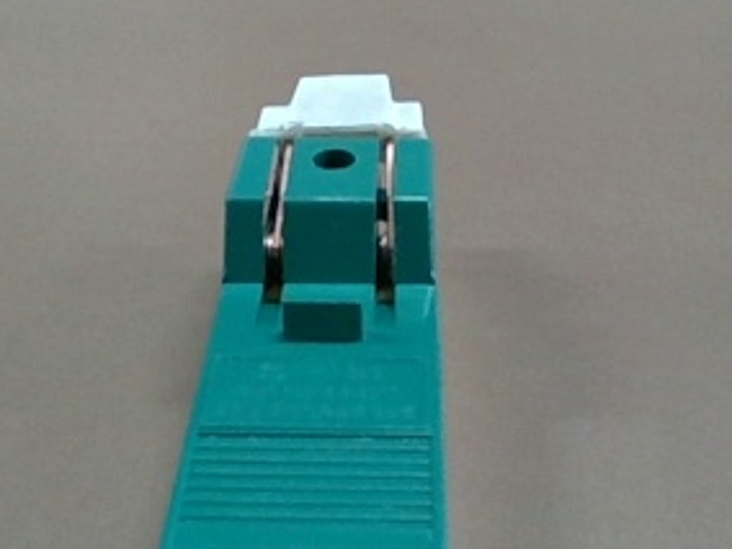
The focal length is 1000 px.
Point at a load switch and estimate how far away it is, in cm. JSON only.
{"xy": [313, 431], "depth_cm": 16.7}
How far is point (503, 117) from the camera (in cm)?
33.3
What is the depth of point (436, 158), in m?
0.309
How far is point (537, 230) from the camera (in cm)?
27.5
